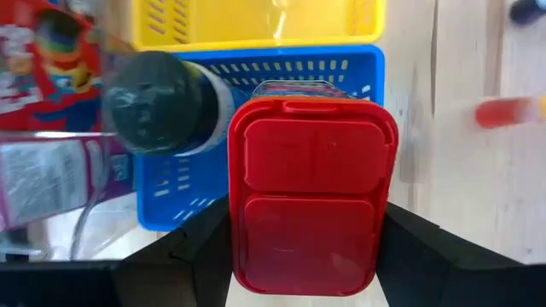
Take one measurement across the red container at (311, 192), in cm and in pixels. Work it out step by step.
Actual span ≈ 4.6 cm
Opposite edges: (228, 186), (388, 189)
Span in pixels = sqrt((388 - 228)^2 + (189 - 186)^2) = 160 px
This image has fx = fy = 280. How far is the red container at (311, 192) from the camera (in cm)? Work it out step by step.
Distance from the camera = focal length * actual span / span in pixels = 280 * 4.6 / 160 = 8.1 cm
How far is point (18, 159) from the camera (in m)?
0.122
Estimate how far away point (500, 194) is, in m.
0.201
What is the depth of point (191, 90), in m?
0.113
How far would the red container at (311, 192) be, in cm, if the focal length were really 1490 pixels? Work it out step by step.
Distance from the camera = focal length * actual span / span in pixels = 1490 * 4.6 / 160 = 42.8 cm
